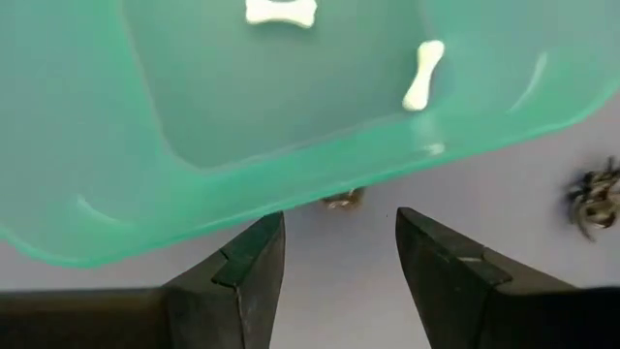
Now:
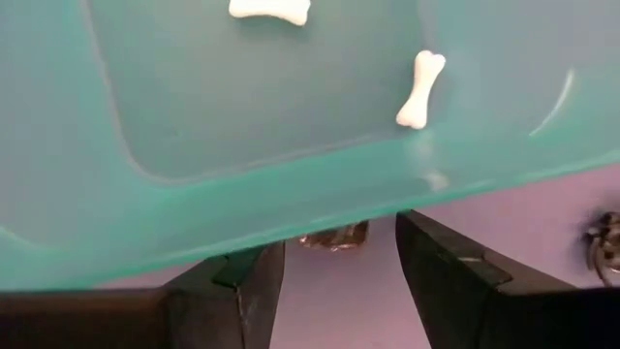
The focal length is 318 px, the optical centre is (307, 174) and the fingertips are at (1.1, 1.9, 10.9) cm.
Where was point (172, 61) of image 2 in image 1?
[197, 64]
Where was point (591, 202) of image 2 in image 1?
[573, 162]
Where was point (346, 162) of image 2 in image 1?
[355, 142]
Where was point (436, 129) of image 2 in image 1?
[436, 109]
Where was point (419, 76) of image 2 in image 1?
[421, 64]
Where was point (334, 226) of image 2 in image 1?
[337, 193]
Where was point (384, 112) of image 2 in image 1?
[389, 98]
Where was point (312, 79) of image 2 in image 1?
[321, 73]
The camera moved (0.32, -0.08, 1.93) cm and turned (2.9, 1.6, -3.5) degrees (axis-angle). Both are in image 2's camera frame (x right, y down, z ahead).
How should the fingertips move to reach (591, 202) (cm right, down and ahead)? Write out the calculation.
Match in image 1: (573, 162)
Lens distortion: small
Corrected for the turn = (573, 162) rotated by (-2.9, -1.6, 3.5) degrees = (558, 194)
Disparity in x = 558 − 591 = -33 px
Pixels from centre = 558 − 307 = 251 px
Depth = (focal length × move right − pixels from centre × move ahead) / disparity = (318 × 0.32 − 251 × 1.93) / (-33) = (101.76 − 484.43) / (-33) = -382.67 / (-33) = 11.6 cm
Right of the camera = (x − centre x) × depth / focal length = (591 − 307) × 11.6 / 318 = 10.4 cm
Down from the camera = (y − centre y) × depth / focal length = (202 − 174) × 11.6 / 318 = 1.0 cm
Offset = (right, down, depth) − fingertips = (10.4, 1.0, 11.6) − (1.1, 1.9, 10.9) = (9.3, -0.9, 0.7) cm
Between the fingers? no
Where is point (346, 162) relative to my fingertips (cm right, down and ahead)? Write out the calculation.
Match in image 1: (355, 142)
Lens distortion: small
Corrected for the turn = (355, 142) rotated by (-2.9, -1.6, 3.5) degrees = (347, 161)
Disparity in x = 347 − 346 = 1 px, too small to triangulate
Depth ≈ 11.4 cm
Right of the camera = (x − centre x) × depth / focal length = (346 − 307) × 11.4 / 318 = 1.4 cm
Down from the camera = (y − centre y) × depth / focal length = (162 − 174) × 11.4 / 318 = -0.4 cm
Offset = (right, down, depth) − fingertips = (1.4, -0.4, 11.4) − (1.1, 1.9, 10.9) = (0.3, -2.3, 0.5) cm
Between the fingers? no
